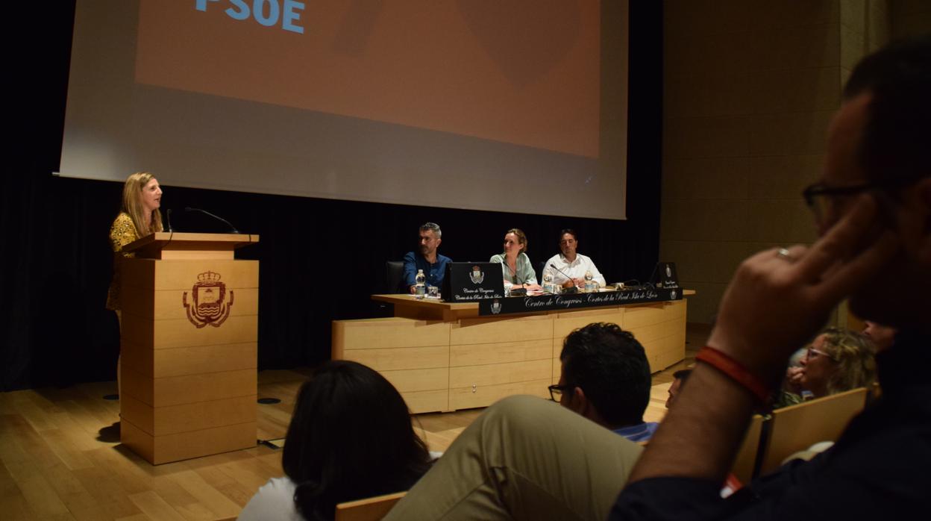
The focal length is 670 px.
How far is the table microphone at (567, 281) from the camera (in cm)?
530.9
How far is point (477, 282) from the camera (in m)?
4.289
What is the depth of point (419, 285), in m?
4.535
